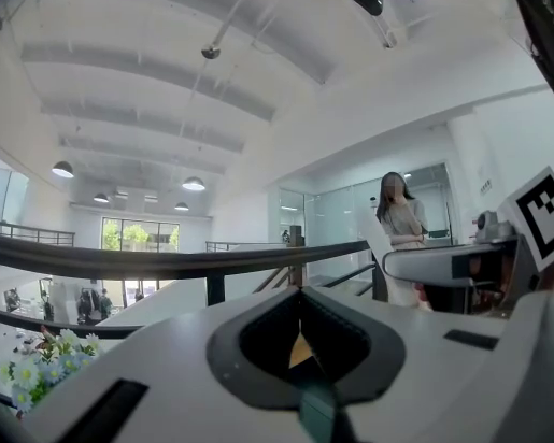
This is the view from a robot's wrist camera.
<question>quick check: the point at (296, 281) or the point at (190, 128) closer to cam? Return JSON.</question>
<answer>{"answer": "point at (296, 281)"}</answer>
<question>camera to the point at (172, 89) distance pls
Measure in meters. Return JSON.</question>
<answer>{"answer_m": 2.3}</answer>
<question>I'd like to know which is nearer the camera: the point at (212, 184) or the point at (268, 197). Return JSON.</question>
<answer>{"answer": "point at (268, 197)"}</answer>
